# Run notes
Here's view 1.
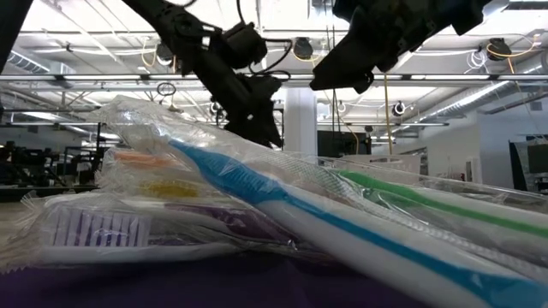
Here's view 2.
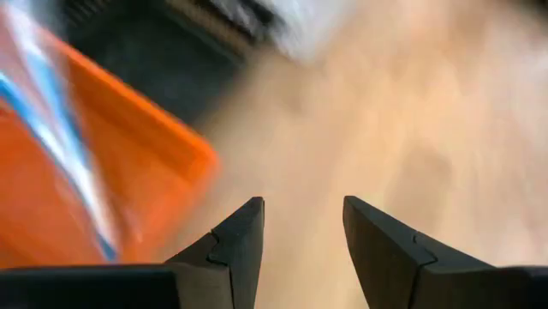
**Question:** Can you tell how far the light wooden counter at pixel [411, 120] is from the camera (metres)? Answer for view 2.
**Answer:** 0.25

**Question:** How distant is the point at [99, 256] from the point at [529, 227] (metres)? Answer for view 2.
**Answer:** 0.34

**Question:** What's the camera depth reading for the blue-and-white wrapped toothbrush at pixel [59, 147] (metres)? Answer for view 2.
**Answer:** 0.15

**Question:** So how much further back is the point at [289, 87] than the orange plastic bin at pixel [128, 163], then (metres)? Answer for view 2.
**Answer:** 0.05

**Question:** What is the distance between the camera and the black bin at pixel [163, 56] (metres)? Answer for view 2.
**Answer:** 0.22

